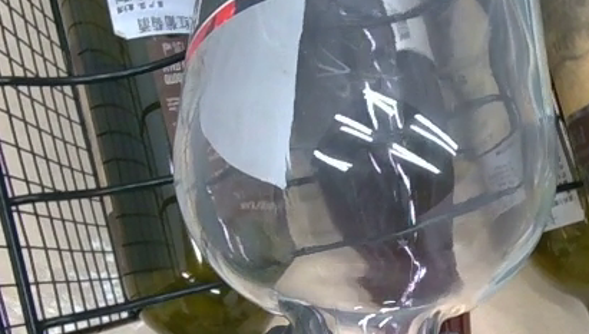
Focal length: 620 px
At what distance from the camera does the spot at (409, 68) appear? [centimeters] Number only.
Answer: 13.0
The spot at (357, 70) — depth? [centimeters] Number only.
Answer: 12.9
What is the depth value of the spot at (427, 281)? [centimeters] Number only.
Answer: 11.9
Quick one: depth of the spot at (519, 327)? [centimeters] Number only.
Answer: 32.8
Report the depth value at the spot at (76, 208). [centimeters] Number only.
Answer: 33.9
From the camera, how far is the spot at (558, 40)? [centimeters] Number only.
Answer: 20.2
